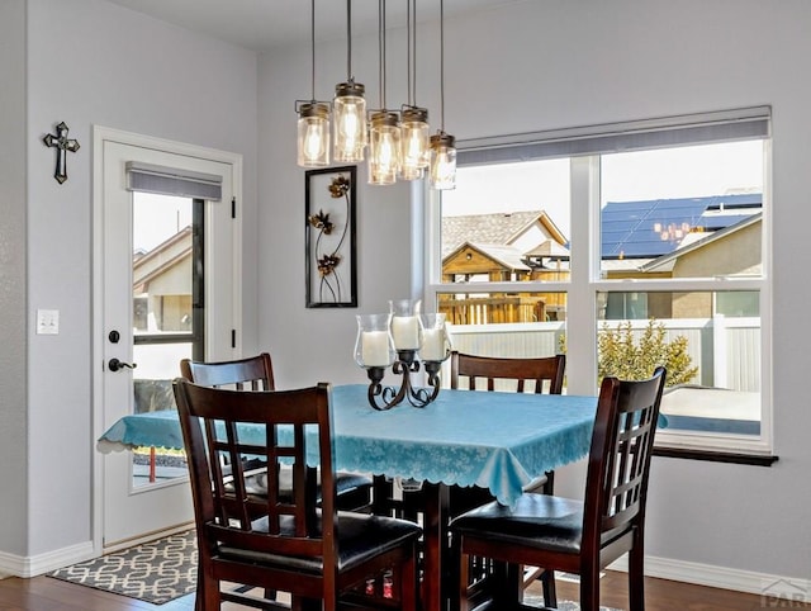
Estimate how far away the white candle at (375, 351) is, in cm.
271.9
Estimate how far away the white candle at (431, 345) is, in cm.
288.1
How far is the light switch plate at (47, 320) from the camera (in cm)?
390.2
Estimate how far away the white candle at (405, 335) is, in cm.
277.5
